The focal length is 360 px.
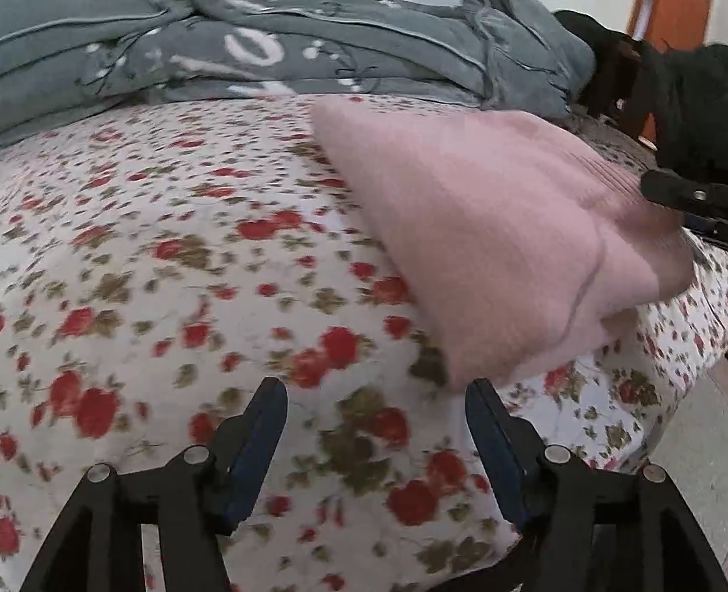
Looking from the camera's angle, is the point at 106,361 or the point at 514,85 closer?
the point at 106,361

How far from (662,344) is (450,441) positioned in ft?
0.759

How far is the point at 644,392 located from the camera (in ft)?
0.628

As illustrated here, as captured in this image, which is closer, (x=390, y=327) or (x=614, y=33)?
(x=390, y=327)

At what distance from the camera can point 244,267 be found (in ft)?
0.576

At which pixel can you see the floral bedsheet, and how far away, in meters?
(150, 268), 0.165 meters

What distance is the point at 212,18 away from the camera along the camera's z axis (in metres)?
0.396

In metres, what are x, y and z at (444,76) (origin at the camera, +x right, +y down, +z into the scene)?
(0.148, -0.412, 0.563)

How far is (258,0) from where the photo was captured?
0.466 m

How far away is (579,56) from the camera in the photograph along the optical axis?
547 millimetres

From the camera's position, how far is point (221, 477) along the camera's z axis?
0.225ft

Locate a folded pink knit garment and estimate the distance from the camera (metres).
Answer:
(503, 234), 0.145 metres

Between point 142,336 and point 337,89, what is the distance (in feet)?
1.665

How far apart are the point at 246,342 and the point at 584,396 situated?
198 mm

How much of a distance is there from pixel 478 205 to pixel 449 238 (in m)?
0.022

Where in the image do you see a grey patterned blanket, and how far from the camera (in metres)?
(243, 48), 0.410 metres

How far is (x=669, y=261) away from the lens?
0.142 metres

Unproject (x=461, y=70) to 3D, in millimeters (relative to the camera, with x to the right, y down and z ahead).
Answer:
(180, -422, 551)

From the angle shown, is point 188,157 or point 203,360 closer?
point 203,360

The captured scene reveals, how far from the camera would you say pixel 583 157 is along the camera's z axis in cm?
20.2
